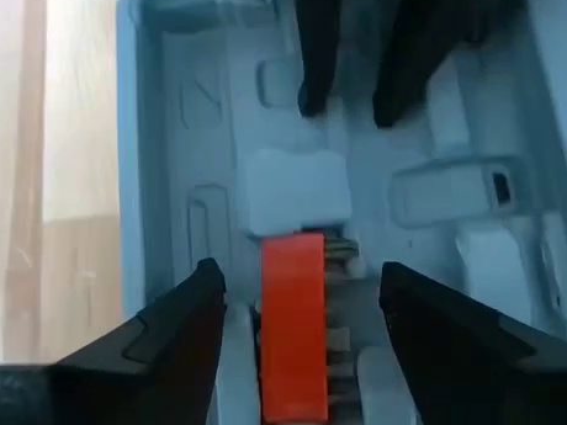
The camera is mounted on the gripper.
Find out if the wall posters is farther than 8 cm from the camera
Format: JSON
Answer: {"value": null}
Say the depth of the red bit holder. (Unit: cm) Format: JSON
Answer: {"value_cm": 10.5}
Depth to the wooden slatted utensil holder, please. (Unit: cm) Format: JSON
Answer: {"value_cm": null}
